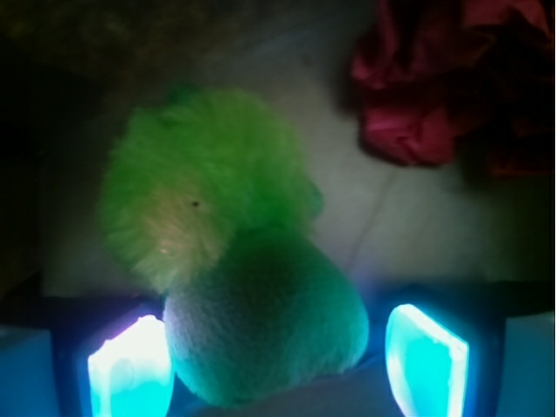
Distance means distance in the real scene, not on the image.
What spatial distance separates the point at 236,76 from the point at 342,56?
35 millimetres

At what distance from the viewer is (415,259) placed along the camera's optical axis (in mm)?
91

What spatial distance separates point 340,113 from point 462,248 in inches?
2.34

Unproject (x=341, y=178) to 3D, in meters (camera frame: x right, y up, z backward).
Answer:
(0.025, 0.011, -0.092)

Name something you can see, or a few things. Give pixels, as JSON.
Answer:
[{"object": "green animal", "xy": [235, 260]}]

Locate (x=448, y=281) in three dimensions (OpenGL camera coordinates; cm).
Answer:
(6.0, -2.3, -9.0)

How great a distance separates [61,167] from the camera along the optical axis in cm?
9.3

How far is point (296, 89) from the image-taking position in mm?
93

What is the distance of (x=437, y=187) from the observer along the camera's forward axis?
9.1cm

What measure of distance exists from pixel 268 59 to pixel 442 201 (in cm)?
7.3

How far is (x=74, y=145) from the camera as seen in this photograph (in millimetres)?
93

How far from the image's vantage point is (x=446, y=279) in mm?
90

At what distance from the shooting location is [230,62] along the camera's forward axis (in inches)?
3.63

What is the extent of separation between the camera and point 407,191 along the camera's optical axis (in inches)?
3.60
